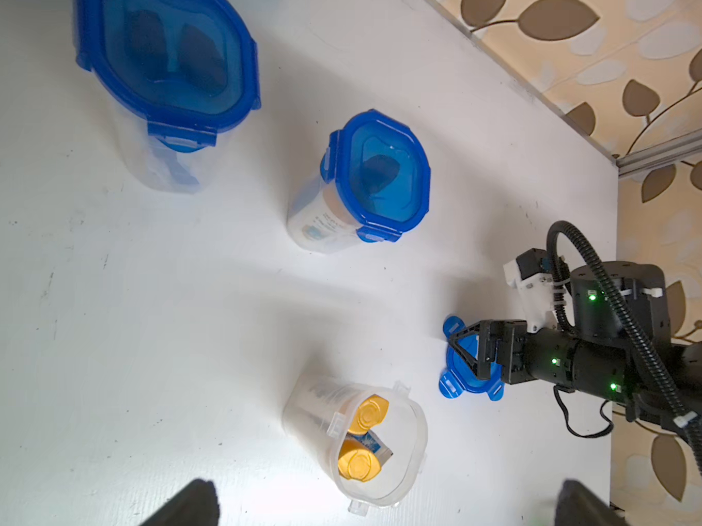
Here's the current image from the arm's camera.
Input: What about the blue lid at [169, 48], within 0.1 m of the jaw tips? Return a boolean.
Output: false
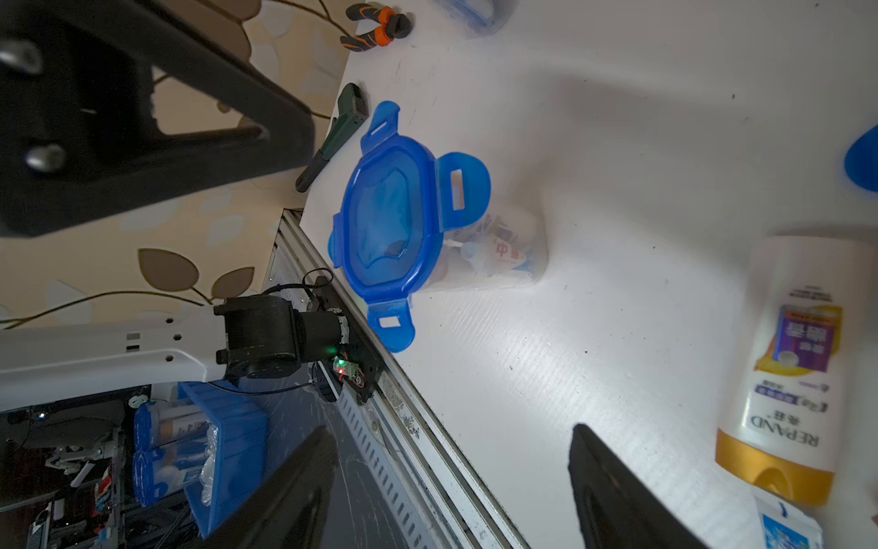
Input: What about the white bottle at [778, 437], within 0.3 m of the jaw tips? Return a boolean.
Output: true
